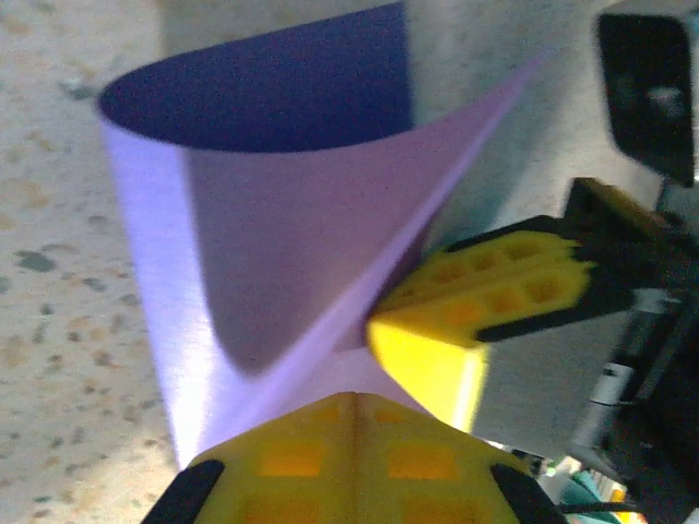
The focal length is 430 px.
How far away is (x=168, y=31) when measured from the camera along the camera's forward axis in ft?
0.225

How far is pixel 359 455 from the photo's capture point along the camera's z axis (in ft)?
0.213

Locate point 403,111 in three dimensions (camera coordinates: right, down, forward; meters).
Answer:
(0.015, -0.041, 0.117)

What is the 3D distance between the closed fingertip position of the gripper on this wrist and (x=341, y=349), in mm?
37

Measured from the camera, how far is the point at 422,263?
0.482ft

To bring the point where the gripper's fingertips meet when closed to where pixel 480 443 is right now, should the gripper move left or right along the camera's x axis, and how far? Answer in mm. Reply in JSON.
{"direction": "right", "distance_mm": 20}

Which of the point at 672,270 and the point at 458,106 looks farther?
the point at 458,106

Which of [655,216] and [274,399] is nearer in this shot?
[274,399]

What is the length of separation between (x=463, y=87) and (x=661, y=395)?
107mm

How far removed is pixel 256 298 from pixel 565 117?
18.7cm

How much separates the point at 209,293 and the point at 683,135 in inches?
4.43

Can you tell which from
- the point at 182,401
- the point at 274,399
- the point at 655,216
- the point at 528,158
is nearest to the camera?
the point at 182,401

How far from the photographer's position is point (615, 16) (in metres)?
0.105

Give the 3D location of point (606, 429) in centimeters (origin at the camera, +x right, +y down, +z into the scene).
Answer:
(7.9, 5.2, 13.0)

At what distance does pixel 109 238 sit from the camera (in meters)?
0.071

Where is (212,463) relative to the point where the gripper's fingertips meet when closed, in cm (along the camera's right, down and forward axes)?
(-2.2, -0.4, -3.0)

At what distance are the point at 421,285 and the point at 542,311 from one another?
3.8cm

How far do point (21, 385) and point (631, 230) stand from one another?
0.153m

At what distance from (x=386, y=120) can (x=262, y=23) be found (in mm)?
43

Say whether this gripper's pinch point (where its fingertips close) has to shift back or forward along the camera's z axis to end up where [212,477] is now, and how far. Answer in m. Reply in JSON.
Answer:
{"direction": "back", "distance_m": 0.033}

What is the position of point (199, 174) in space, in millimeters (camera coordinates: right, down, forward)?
(-28, -16, 79)

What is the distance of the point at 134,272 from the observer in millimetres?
76

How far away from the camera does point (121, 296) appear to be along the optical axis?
76 millimetres

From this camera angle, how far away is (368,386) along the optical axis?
147 millimetres

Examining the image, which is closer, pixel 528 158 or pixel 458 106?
pixel 458 106

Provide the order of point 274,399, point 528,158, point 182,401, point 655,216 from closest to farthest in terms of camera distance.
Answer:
point 182,401, point 274,399, point 655,216, point 528,158

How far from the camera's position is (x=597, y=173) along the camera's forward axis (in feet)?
0.920
